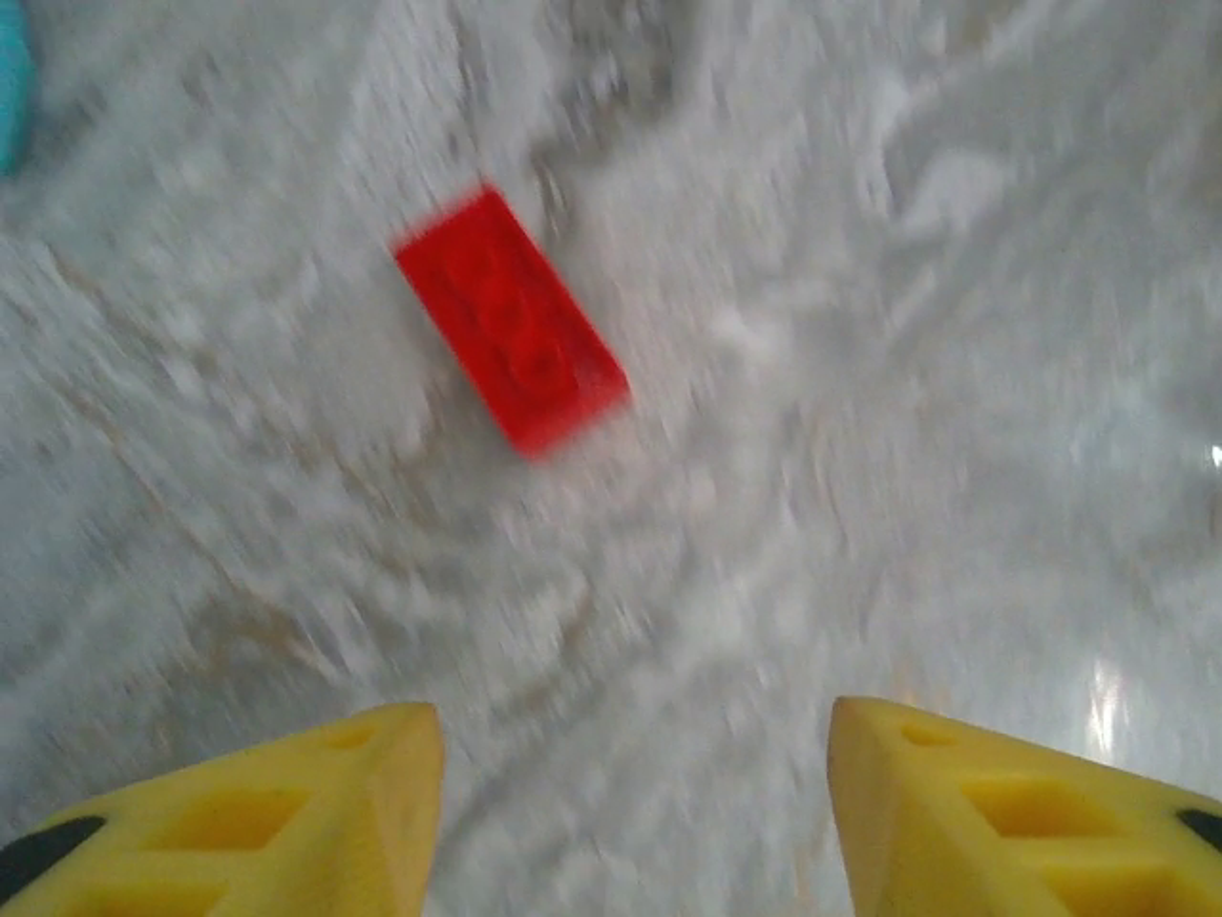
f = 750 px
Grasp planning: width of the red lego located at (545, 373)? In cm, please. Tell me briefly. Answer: The true width of the red lego located at (545, 373) is 3.1 cm.
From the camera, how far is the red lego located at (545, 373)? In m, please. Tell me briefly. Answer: From the lens, the red lego located at (545, 373) is about 0.179 m away.
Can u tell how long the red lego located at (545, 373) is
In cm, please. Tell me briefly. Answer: The object referred to as the red lego located at (545, 373) is roughly 6.5 cm long.
